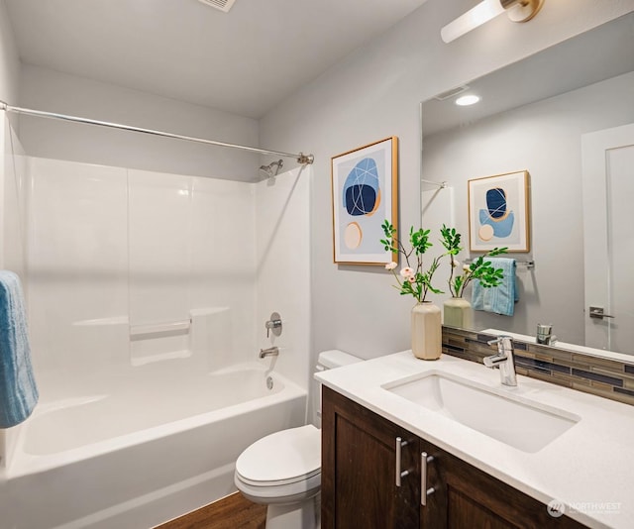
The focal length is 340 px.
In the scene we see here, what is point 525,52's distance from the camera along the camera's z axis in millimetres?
1241

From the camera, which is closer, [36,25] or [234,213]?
[36,25]

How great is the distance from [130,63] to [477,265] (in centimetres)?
230

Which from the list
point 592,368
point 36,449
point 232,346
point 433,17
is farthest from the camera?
point 232,346

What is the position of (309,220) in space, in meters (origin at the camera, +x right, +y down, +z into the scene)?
(-0.05, -0.29, 2.29)

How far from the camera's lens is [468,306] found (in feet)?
4.77

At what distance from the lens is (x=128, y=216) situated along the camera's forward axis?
7.95ft

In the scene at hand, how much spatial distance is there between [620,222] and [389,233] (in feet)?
2.63

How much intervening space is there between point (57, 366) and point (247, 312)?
1.31 metres

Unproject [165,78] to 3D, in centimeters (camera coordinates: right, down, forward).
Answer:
(-101, -124, 230)

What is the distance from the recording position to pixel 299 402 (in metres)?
2.23

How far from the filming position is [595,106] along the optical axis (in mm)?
1108

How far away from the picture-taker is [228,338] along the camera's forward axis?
283 centimetres

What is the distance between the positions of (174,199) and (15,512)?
1.92 m

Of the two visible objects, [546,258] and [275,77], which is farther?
[275,77]

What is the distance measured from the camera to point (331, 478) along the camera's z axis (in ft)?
4.04

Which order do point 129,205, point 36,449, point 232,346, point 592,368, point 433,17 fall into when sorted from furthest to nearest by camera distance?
point 232,346
point 129,205
point 36,449
point 433,17
point 592,368

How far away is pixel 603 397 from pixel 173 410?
99.0 inches

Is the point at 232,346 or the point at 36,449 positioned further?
the point at 232,346

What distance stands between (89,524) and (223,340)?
4.52ft

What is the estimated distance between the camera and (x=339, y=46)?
191cm

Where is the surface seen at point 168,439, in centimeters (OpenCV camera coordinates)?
(-75, 88, 174)

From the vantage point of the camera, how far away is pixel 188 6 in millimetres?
1598
